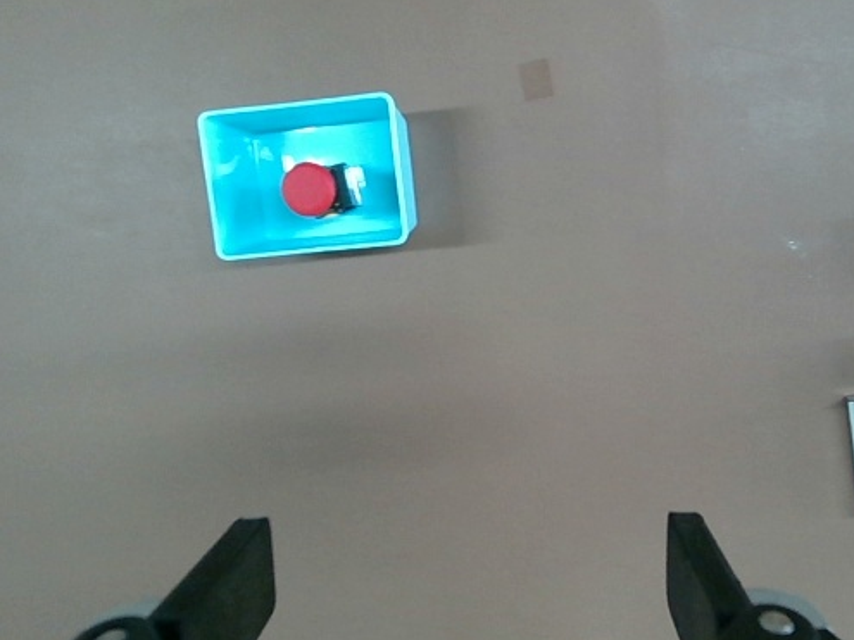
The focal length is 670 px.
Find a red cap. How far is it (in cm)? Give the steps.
Position in the image: (309, 188)
Edges: (282, 189), (337, 189)
Apparent size = 337 − 282 = 55 px
Actual size ≈ 3.9 cm
Depth = focal length × actual size ÷ apparent size = 670 × 3.9 ÷ 55 = 47.5 cm
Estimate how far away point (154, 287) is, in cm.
57.0
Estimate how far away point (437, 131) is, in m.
0.541
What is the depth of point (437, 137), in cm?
54.1
